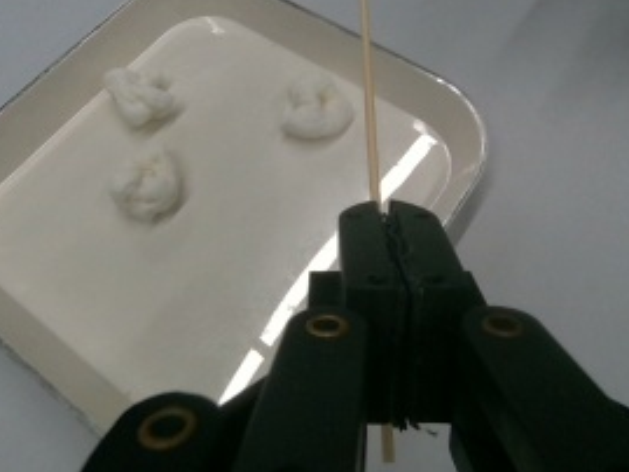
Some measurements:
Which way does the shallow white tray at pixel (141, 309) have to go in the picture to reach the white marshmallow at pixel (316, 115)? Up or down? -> Up.
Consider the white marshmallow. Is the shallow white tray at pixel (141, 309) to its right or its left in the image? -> Left.
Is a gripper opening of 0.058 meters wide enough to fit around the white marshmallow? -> Yes.
